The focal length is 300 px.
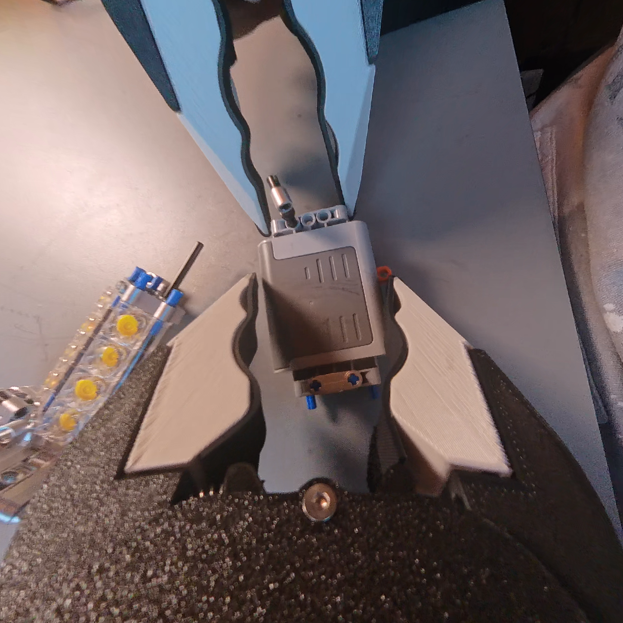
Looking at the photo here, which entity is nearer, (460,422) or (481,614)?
(481,614)

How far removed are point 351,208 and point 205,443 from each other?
13.1cm

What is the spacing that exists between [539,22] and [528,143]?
0.706ft

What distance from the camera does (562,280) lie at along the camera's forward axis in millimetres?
150

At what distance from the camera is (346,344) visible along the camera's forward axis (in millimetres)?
133

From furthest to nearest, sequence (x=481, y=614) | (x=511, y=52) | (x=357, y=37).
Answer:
(x=511, y=52)
(x=357, y=37)
(x=481, y=614)

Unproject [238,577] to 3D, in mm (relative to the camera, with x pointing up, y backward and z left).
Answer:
(-38, -44, 10)

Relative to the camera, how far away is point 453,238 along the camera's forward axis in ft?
0.54

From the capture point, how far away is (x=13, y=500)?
0.11 meters

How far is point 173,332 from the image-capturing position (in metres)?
0.18

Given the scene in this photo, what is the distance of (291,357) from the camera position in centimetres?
13.6

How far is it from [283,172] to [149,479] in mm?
177

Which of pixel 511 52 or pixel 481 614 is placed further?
pixel 511 52

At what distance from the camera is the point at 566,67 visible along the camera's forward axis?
27.4cm

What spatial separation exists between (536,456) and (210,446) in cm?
6.9

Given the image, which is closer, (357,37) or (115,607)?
(115,607)

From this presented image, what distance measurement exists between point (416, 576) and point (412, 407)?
0.113 ft

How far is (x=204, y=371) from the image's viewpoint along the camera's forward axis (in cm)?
8.5

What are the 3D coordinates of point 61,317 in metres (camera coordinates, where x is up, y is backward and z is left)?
(-0.004, -0.196, 0.155)

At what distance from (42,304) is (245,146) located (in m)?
0.17

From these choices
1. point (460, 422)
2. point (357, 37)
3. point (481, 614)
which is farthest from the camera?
point (357, 37)

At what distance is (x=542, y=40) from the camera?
0.27 m

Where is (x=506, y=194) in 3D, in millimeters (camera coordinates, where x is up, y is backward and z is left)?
(66, -163, -110)
